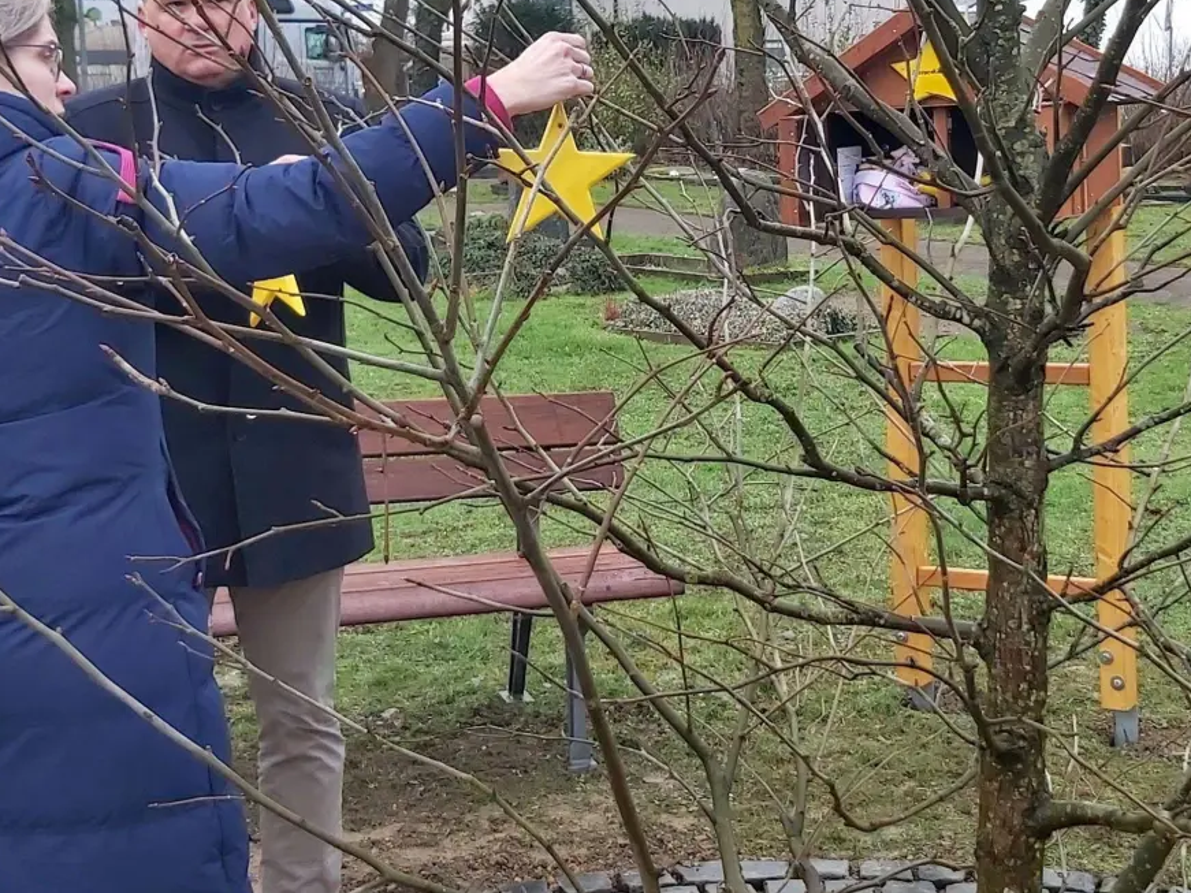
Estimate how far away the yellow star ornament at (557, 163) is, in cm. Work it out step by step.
Opposite edges: (498, 156), (634, 156)
Physical size ≈ 13.1 cm
Apparent size = 634 − 498 = 136 px
Focal length ≈ 1730 px
Depth = focal length × physical size ÷ apparent size = 1730 × 13.1 ÷ 136 = 166.6 cm
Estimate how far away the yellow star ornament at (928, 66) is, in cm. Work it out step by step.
Opposite edges: (922, 41), (954, 103)
Physical size ≈ 12.2 cm
Apparent size = √((954 − 922)² + (103 − 41)²) = 70 px
Depth = focal length × physical size ÷ apparent size = 1730 × 12.2 ÷ 70 = 301.5 cm
